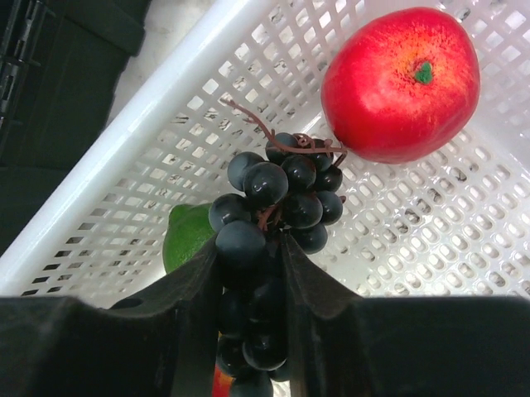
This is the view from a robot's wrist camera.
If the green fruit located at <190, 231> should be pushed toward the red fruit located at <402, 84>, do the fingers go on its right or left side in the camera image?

left

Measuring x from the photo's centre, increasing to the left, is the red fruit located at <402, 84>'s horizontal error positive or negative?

negative

